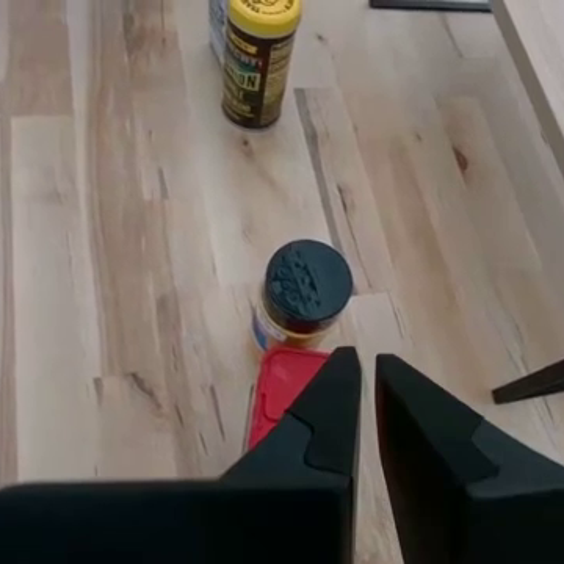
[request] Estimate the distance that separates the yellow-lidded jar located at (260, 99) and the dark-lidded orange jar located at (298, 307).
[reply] 208 mm
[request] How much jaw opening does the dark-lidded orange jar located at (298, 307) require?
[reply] 41 mm
